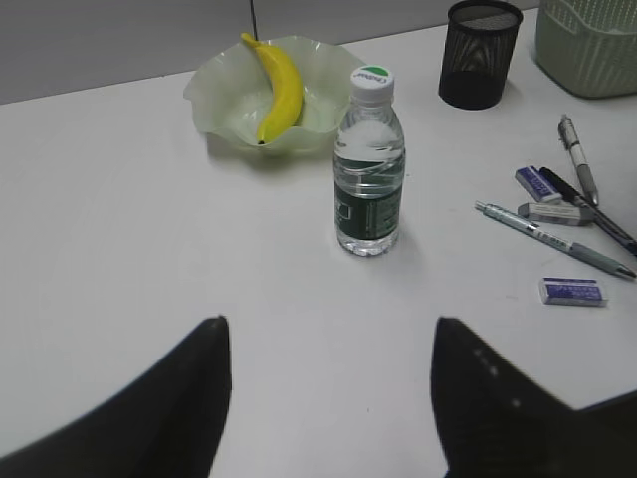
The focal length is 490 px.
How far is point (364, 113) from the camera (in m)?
0.357
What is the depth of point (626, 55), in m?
0.556
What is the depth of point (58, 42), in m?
0.619
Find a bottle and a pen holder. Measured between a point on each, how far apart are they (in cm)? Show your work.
Bottle: pixel (368, 169), depth ≈ 37.6 cm
Pen holder: pixel (480, 52), depth ≈ 55.3 cm
Offset in the image plane ≈ 20.6 cm
Depth offset = 55.3 - 37.6 = 17.7 cm
Distance = sqrt(offset in the image plane^2 + depth offset^2) = sqrt(20.6^2 + 17.7^2) = 27.2 cm
